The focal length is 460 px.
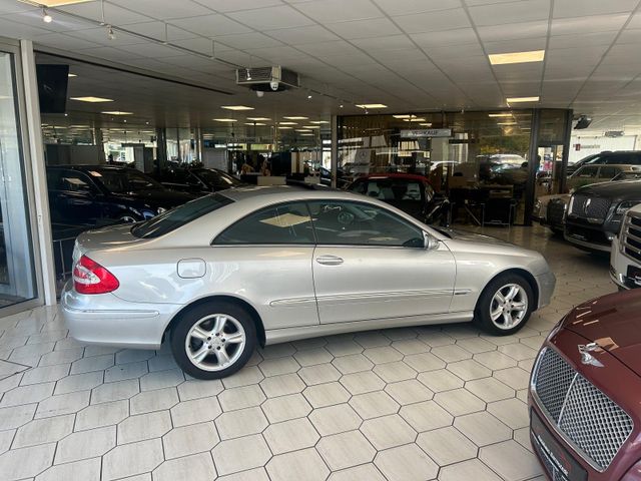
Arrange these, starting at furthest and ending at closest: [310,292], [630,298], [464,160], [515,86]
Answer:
1. [464,160]
2. [515,86]
3. [310,292]
4. [630,298]

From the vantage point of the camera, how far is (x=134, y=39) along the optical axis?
16.1 ft

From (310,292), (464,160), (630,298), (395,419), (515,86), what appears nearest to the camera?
(630,298)

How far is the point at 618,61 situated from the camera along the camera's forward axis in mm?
5824

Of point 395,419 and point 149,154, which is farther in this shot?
point 149,154

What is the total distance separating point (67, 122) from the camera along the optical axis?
16.9m

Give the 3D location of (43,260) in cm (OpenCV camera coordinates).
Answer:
(-303, 21, 501)

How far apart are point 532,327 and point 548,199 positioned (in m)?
5.66

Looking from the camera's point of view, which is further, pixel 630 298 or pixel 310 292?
pixel 310 292

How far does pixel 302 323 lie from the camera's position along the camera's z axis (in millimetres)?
3373

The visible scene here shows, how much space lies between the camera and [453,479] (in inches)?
90.0

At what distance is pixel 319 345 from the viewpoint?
392 cm

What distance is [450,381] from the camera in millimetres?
3305

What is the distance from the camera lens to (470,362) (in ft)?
11.8

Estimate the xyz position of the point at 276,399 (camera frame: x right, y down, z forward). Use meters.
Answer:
(-0.29, 1.06, 3.06)

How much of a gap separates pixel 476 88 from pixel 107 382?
7.48 meters

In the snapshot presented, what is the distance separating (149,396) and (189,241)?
42.3 inches

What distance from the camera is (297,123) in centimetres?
1788

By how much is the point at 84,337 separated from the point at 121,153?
24.2 m

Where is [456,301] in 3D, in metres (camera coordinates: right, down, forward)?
(1.12, 0.50, 3.80)

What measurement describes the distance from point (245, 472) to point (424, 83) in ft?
22.4

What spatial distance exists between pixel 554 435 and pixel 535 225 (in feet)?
35.3

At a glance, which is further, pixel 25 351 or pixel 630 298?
pixel 25 351
